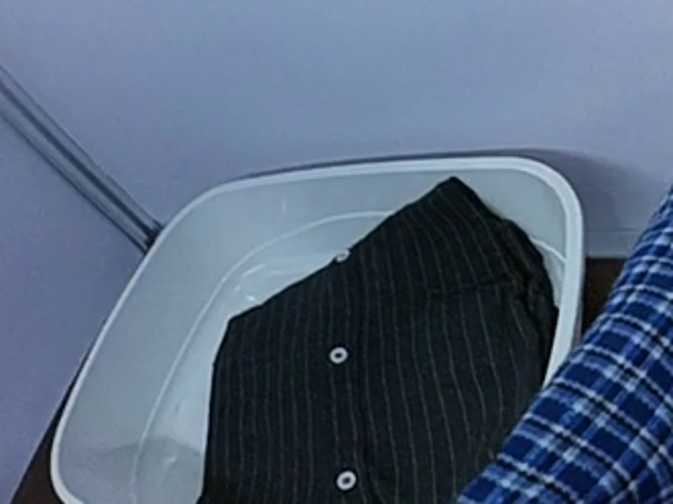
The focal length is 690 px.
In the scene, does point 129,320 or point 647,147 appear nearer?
point 647,147

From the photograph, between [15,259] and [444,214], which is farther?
[15,259]

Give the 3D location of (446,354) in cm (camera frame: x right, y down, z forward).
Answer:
(6.2, 5.9, 39.1)

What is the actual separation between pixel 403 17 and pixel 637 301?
0.293m

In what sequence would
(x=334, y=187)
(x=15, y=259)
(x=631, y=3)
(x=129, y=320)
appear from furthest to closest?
(x=15, y=259) → (x=129, y=320) → (x=334, y=187) → (x=631, y=3)

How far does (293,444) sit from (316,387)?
0.129 feet

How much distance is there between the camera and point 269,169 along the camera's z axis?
1.828ft

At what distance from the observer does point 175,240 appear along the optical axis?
1.793ft

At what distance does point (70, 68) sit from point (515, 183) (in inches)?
15.81

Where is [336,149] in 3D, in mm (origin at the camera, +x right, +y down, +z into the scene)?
(0, -73, 490)

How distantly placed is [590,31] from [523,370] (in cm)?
18.1

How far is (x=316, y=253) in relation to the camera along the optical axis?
20.63 inches

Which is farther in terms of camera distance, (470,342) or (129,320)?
(129,320)

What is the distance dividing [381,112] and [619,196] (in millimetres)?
159

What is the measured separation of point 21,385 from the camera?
674mm

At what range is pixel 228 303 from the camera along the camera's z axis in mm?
561

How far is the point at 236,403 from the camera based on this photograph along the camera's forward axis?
47.4cm

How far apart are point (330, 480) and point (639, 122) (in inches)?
10.44

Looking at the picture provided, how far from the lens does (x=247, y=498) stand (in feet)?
1.369

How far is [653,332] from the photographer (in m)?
0.092

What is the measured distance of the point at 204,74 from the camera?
48.4 centimetres

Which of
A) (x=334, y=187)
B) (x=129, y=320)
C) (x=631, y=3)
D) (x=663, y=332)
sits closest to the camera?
(x=663, y=332)

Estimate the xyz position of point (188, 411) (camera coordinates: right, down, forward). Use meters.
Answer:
(-0.117, 0.124, 0.523)
